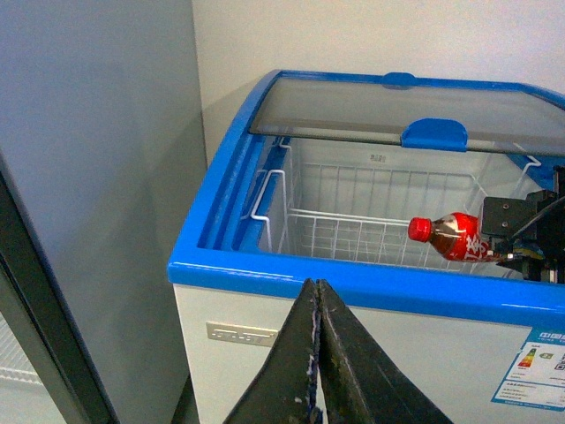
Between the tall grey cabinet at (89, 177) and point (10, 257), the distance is 142 mm.
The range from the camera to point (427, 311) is 285 mm.
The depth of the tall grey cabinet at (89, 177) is 454 mm.
